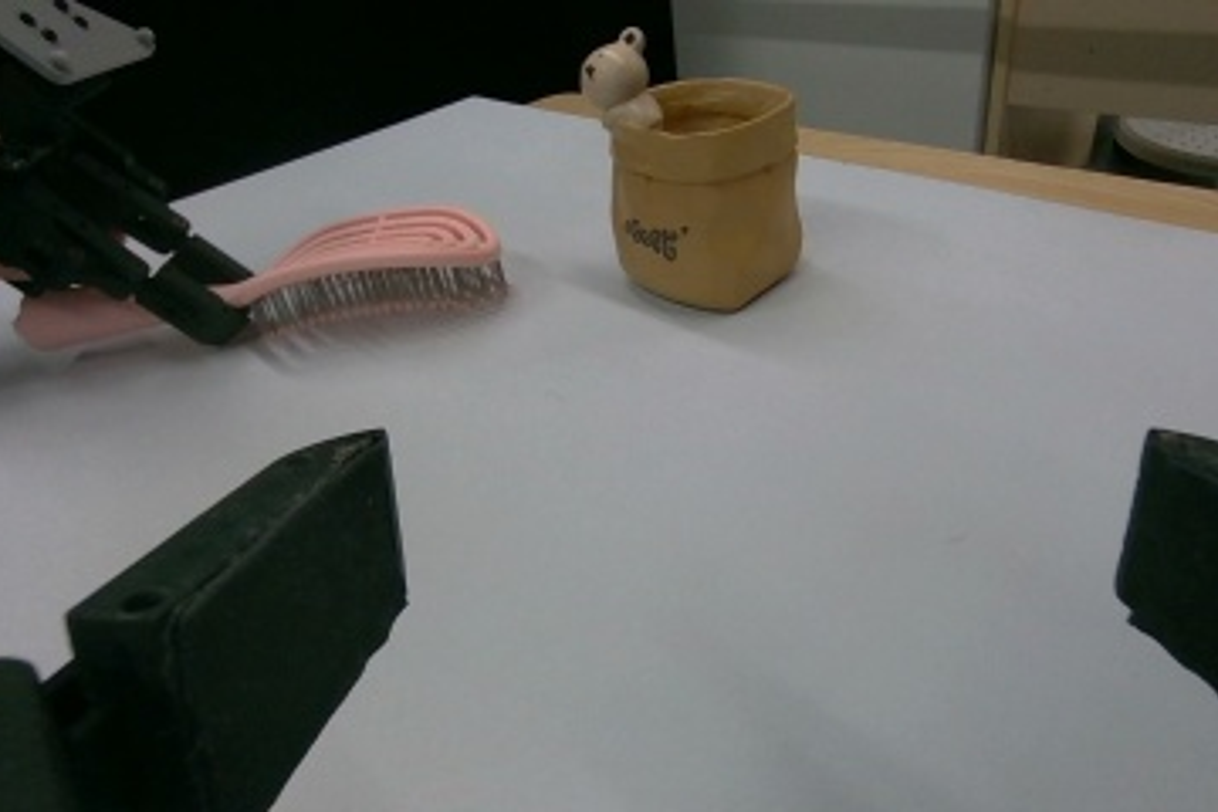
**1 inch: is the cup wider than that?**
yes

**distance from the cup at pixel column 712, row 191 to the hairbrush at pixel column 384, row 255? Round it. Spell it out.**
six inches

